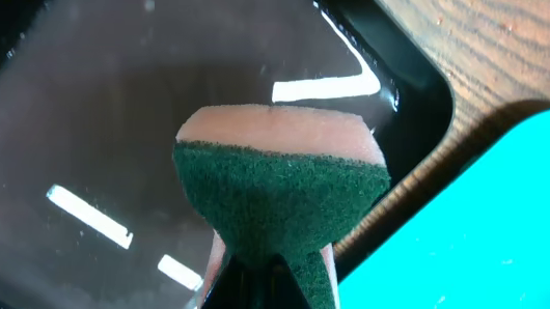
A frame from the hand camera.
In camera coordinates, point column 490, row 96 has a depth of 21 centimeters.
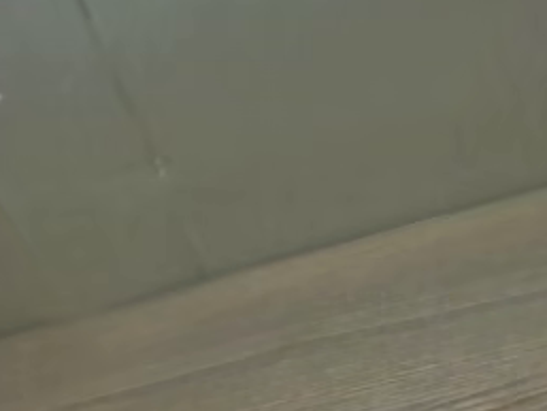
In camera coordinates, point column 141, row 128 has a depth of 59 centimeters.
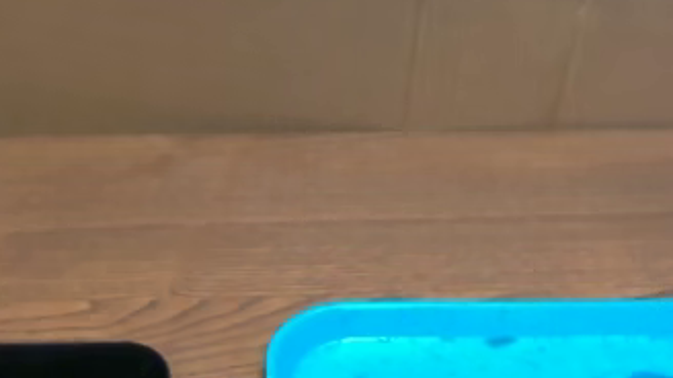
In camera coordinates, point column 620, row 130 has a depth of 65 centimeters.
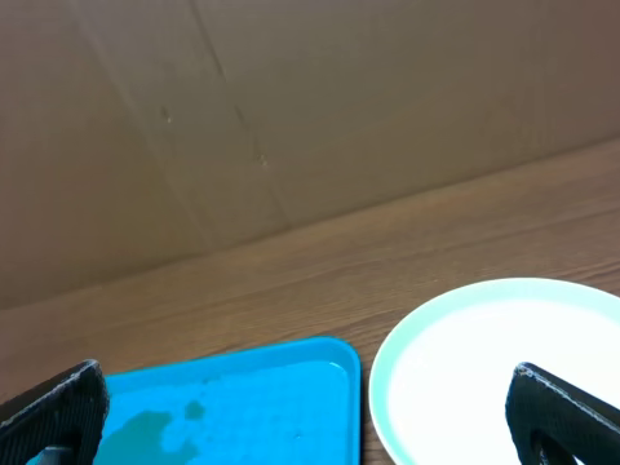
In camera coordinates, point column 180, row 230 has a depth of 68 centimeters.
